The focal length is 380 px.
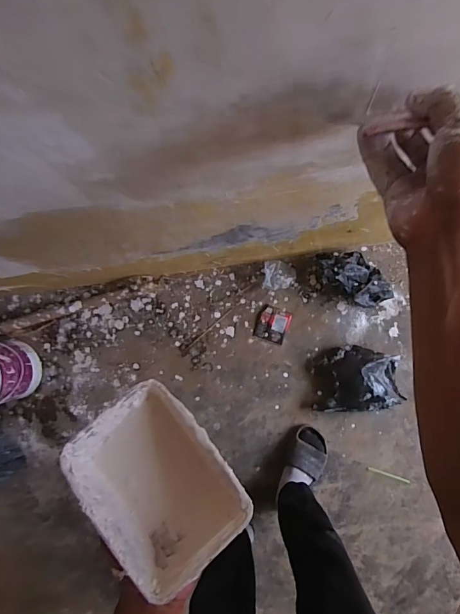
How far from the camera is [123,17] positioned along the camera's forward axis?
24.5 centimetres

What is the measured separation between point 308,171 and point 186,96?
0.717 ft

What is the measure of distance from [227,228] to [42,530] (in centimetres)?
110.5

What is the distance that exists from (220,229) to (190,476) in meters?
0.454

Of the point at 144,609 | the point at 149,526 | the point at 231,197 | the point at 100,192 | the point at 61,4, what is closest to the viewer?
the point at 61,4

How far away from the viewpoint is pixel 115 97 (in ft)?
1.018

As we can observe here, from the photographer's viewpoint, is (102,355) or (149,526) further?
(102,355)

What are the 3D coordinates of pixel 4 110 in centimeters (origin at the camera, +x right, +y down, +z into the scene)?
(-16.4, -14.1, 32.5)

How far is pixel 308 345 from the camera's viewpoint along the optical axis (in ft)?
3.485

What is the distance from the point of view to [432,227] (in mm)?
261

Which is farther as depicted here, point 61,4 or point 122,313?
point 122,313

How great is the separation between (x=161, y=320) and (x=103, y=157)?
74.5 cm

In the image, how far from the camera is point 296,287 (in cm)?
106.5

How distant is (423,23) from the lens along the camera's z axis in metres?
0.268

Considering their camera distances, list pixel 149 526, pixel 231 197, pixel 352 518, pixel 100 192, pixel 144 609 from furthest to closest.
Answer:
pixel 352 518
pixel 231 197
pixel 100 192
pixel 149 526
pixel 144 609

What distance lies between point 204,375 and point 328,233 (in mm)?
508

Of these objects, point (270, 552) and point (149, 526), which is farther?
point (270, 552)

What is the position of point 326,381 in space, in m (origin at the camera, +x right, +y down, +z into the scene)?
(0.271, 0.212, 1.026)

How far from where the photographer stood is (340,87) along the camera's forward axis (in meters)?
0.330

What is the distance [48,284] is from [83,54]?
84.5cm

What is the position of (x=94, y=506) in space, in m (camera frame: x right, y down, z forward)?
(-0.124, 0.187, 0.349)

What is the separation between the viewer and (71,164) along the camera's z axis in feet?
1.354

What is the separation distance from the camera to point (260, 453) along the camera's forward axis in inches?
41.65
